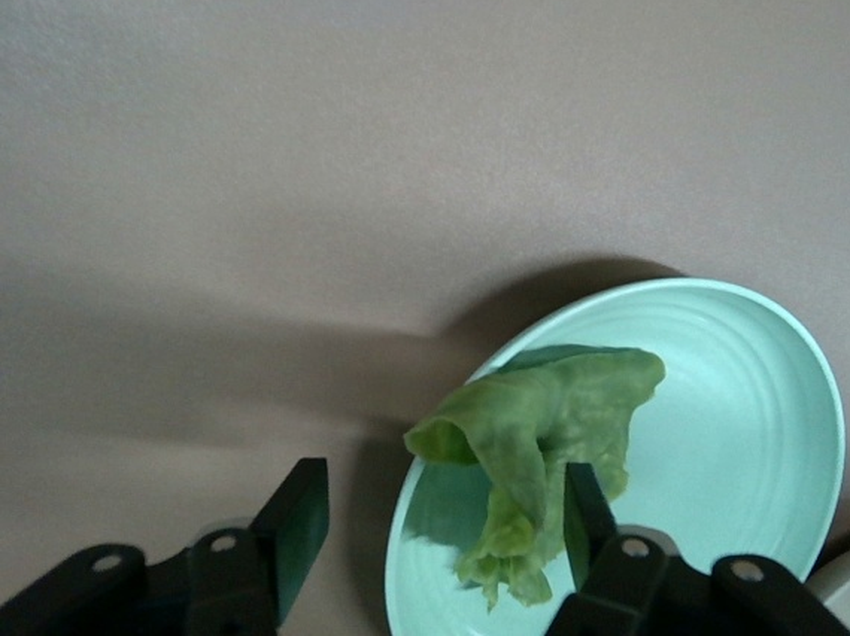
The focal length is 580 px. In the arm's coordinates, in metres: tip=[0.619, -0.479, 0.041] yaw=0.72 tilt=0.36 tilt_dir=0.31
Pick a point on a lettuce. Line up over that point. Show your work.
Lettuce: pixel (533, 444)
Spot straight below the gripper: (413, 437)
Offset right in the picture ≈ 0.025 m
Offset up in the picture ≈ 0.017 m
Picture right, in the arm's axes = (cos(yaw), sin(yaw)) = (cos(0.72), sin(0.72)) = (0.752, 0.659)
Picture up, in the arm's axes = (-sin(yaw), cos(yaw)) = (-0.659, 0.752)
Move = offset right * picture right + offset up * picture up = 0.025 * (0.752, 0.659) + 0.017 * (-0.659, 0.752) = (0.008, 0.029) m
Target = tip + move = (0.619, -0.479) + (0.008, 0.029) = (0.627, -0.450) m
Length of the move = sqrt(0.008^2 + 0.029^2) = 0.030 m
Lined up to begin with (within 0.02 m)? 0.030 >= 0.02, so no
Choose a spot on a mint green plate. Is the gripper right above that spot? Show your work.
Mint green plate: pixel (744, 435)
Spot straight below the gripper: (413, 437)
Offset right in the picture ≈ 0.142 m
Offset up in the picture ≈ -0.023 m
Picture right, in the arm's axes = (cos(yaw), sin(yaw)) = (cos(0.72), sin(0.72)) = (0.752, 0.659)
Picture up, in the arm's axes = (-sin(yaw), cos(yaw)) = (-0.659, 0.752)
Move = offset right * picture right + offset up * picture up = 0.142 * (0.752, 0.659) + (-0.023) * (-0.659, 0.752) = (0.122, 0.076) m
Target = tip + move = (0.619, -0.479) + (0.122, 0.076) = (0.741, -0.403) m
Length of the move = sqrt(0.122^2 + 0.076^2) = 0.144 m
Lined up (within 0.02 m)? 0.144 >= 0.02, so no
